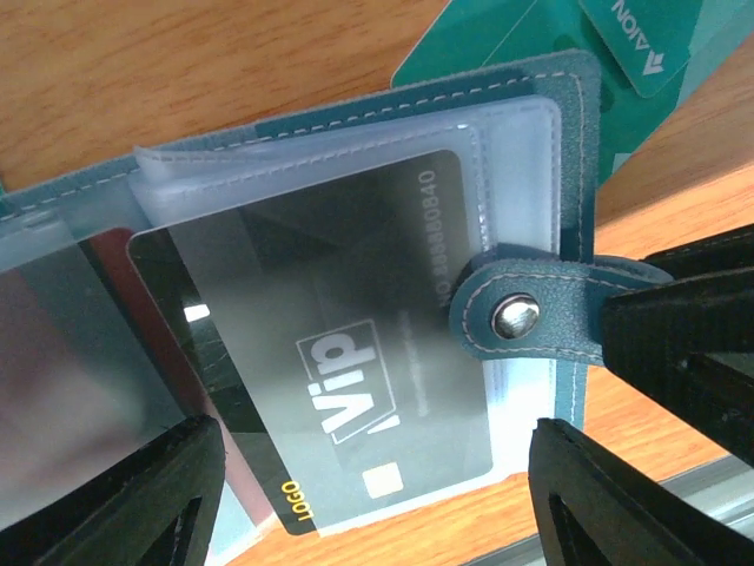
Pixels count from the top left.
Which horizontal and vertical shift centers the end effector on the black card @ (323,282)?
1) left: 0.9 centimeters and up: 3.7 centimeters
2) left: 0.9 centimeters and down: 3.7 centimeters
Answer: 1
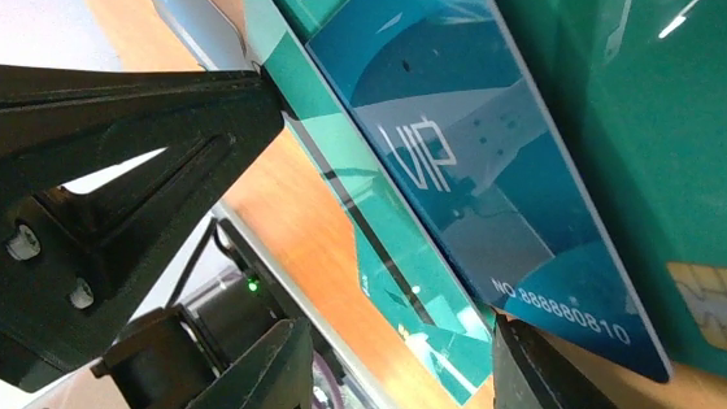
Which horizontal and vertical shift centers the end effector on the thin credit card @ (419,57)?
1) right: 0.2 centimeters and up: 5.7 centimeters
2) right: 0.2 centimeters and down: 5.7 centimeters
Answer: 1
